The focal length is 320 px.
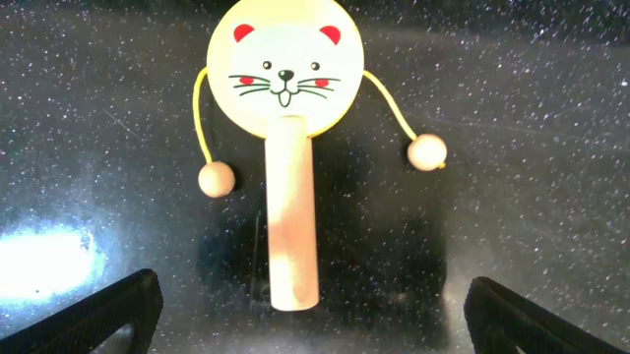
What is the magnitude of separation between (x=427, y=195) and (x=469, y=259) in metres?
0.026

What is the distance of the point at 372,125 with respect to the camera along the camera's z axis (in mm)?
108

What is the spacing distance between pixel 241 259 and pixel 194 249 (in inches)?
0.65

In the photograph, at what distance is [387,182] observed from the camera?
0.108 metres

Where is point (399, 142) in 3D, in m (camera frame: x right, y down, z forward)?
(0.029, -0.013, 0.108)

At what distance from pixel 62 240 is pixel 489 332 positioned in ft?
0.450

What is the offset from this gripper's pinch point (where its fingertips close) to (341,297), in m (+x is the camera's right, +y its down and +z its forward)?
(0.009, 0.009, 0.010)

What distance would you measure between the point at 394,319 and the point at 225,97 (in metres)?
0.090

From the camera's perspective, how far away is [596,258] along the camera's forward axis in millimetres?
108

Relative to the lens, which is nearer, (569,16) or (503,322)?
(503,322)

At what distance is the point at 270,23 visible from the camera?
94 mm

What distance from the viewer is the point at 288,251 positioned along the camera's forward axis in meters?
0.092

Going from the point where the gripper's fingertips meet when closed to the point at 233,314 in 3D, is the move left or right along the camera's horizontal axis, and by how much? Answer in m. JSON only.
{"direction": "left", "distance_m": 0.028}

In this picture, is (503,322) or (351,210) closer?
(503,322)

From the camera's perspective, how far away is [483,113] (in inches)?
4.23

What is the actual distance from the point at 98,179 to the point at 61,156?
0.015 metres

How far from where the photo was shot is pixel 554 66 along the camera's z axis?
0.106m

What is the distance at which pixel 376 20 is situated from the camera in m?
0.107

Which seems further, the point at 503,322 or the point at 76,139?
the point at 76,139

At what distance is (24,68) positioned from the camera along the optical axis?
0.110 m

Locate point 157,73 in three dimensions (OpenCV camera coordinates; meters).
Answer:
(-0.053, -0.036, 0.109)

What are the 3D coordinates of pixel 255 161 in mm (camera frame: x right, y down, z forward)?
(-20, -6, 109)

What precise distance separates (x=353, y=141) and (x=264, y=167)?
0.031m

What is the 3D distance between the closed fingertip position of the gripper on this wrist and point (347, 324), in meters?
0.024

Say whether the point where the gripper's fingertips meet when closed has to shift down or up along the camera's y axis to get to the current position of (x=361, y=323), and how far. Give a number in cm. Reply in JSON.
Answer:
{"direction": "down", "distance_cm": 1.8}
